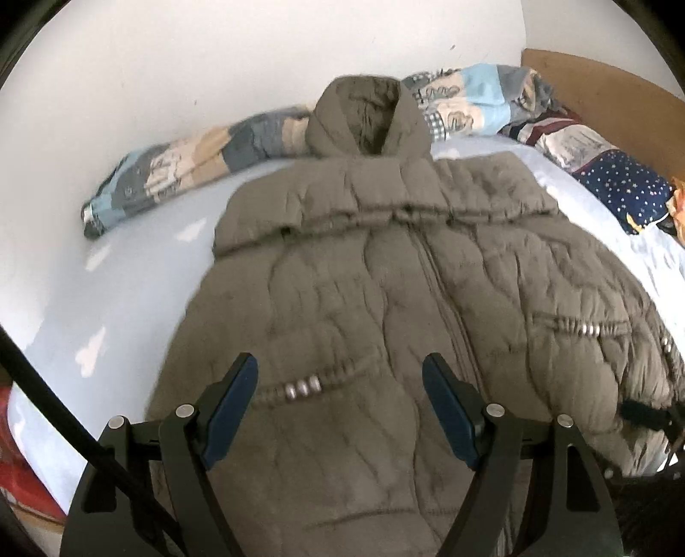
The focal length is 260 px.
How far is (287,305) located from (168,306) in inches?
8.02

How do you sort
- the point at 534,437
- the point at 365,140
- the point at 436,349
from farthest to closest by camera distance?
the point at 365,140 > the point at 436,349 > the point at 534,437

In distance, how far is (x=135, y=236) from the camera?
520 mm

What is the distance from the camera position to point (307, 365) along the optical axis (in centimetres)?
18.6

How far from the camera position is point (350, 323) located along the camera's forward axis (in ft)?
0.673

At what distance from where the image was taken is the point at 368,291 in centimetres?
22.5

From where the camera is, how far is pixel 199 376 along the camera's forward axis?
18.8 cm

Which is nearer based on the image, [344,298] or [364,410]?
[364,410]

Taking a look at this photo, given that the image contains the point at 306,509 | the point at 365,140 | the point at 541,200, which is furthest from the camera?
the point at 365,140

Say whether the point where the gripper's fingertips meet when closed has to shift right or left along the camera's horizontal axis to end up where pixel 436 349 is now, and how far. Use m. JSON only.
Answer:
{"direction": "right", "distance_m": 0.069}

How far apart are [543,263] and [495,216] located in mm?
92

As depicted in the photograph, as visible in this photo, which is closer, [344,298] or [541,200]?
[344,298]

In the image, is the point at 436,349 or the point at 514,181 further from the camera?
the point at 514,181

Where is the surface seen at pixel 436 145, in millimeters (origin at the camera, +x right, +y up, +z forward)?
(255, 374, 596)

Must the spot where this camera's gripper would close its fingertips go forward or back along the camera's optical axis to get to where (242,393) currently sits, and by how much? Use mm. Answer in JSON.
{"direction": "back", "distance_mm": 42}

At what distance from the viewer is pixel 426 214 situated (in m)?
0.285

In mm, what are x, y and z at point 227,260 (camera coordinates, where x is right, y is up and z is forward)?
(-134, 31, 293)

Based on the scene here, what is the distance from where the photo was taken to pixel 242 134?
0.597m

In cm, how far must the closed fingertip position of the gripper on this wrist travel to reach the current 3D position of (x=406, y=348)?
7.2

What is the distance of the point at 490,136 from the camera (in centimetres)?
64.7

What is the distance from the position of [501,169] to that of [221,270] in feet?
1.406

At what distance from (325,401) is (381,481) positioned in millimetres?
67

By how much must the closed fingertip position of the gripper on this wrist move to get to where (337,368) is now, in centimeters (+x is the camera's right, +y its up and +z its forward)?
(-0.2, -2.3, 5.1)

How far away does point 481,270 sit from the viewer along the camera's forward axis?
22.2cm

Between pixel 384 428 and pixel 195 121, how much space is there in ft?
4.266

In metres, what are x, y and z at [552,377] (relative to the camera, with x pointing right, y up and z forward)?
(0.155, -0.067, 0.139)

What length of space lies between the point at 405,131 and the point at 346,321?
0.454 meters
